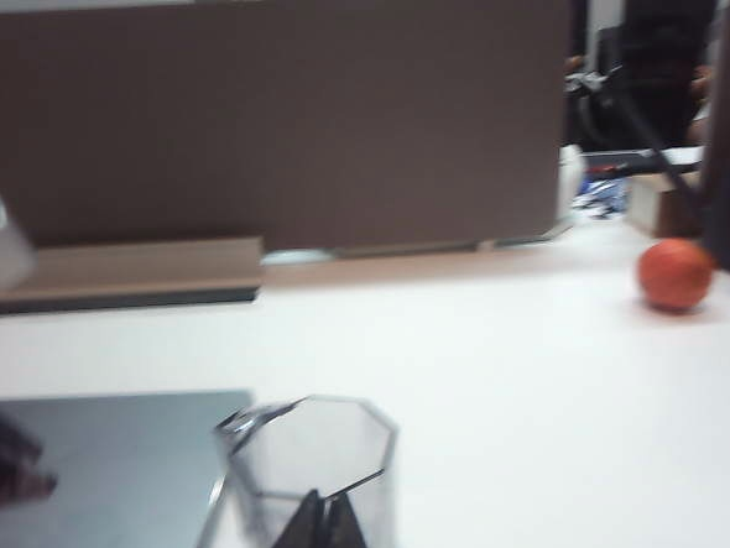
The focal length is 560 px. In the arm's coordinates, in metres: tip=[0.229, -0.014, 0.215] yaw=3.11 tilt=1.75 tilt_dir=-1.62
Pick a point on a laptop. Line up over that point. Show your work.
Laptop: at (103, 484)
Spot straight below the gripper: below the picture
Error right in the picture ≈ -0.185 m
Error up in the picture ≈ 0.223 m
Picture right, in the arm's axes = (cos(yaw), sin(yaw)) = (cos(3.11), sin(3.11)) = (-1.000, 0.032)
Picture up, in the arm's axes = (-sin(yaw), cos(yaw)) = (-0.032, -1.000)
Move = error right × picture right + error up × picture up = -0.185 × (-1.000, 0.032) + 0.223 × (-0.032, -1.000) = (0.178, -0.229) m
Target = tip + move = (0.229, -0.014) + (0.178, -0.229) = (0.407, -0.243) m
Distance to move = √(0.178² + (-0.229)²) = 0.290 m
Lined up to begin with (within 0.02 m)? 0.290 ≥ 0.02, so no
